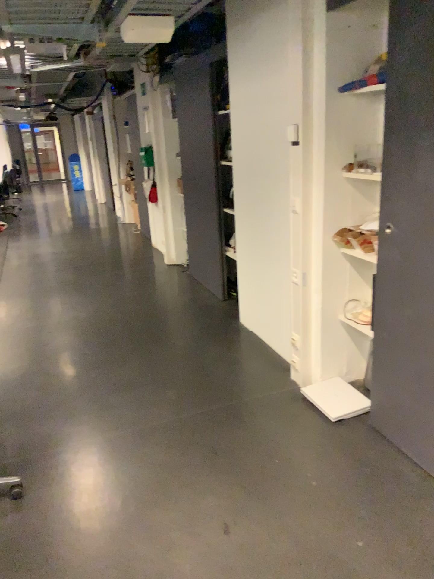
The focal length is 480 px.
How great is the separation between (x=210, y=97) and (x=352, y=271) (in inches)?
84.9

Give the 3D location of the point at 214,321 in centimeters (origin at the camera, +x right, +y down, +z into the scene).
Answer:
(-1, 32, 400)

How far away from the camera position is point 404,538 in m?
1.82

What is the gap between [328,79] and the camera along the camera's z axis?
2.39 metres

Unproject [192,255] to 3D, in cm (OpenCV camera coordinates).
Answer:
(-25, -29, 498)

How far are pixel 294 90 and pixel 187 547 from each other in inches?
85.1

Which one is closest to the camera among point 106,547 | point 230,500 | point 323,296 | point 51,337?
point 106,547

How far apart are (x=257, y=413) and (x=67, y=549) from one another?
1.18 metres

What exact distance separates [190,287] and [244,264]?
137cm

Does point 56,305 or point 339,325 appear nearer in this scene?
point 339,325

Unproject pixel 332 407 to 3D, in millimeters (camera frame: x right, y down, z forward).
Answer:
(632, 674, 2607)

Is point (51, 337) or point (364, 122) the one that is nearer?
point (364, 122)

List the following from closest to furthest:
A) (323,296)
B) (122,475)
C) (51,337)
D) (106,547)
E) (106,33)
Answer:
(106,547) → (122,475) → (323,296) → (106,33) → (51,337)

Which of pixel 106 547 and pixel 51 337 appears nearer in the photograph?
pixel 106 547

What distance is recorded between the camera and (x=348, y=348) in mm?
2848

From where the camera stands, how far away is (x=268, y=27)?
9.01 feet

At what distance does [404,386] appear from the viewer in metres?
2.19

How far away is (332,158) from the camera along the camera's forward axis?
2494 millimetres

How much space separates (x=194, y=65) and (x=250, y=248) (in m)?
1.82

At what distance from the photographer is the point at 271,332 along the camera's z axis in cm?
345

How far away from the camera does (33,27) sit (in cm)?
279

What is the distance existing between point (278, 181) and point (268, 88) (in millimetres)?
558

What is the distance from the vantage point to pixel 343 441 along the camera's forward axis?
240 centimetres
